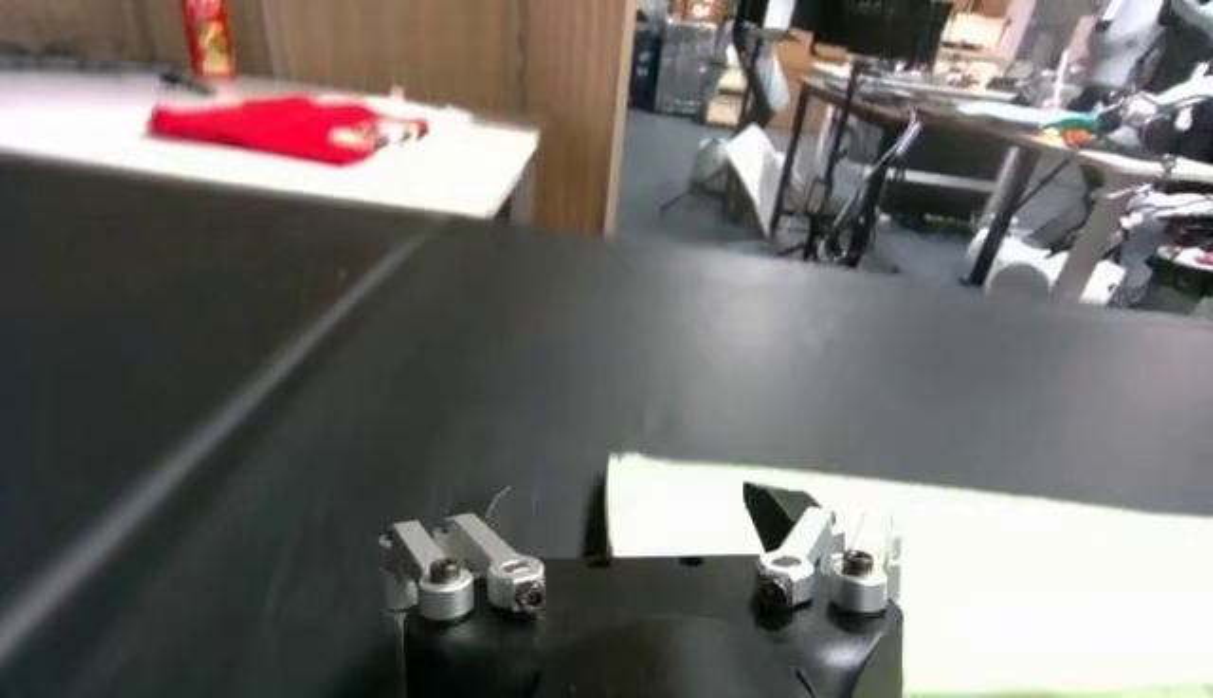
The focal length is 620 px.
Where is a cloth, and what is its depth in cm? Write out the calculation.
Location: (296, 128)
Endpoints: (154, 109), (383, 138)
Size in the image = √((383 - 154)² + (138 - 109)²) = 231 px
True size ≈ 25.9 cm
Distance = focal length · true size / size in the image = 620 · 25.9 / 231 = 69.5 cm
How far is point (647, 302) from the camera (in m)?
0.470
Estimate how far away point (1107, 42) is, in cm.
226.6
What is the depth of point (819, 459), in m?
0.331
